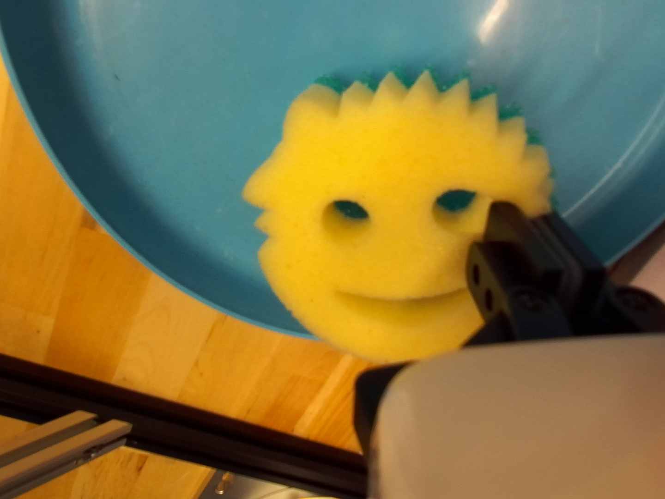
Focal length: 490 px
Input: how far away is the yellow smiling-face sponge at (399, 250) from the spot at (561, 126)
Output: about 92 millimeters
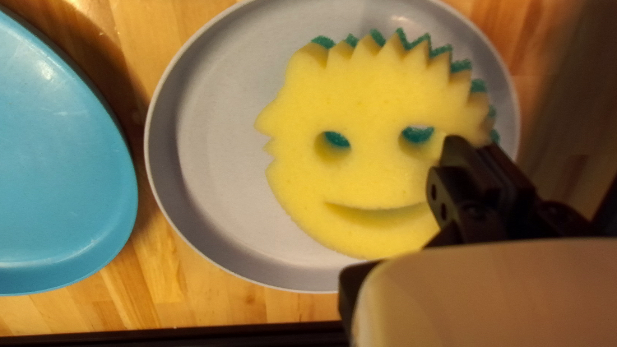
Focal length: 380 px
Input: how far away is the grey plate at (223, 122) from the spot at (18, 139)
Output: about 137 millimeters
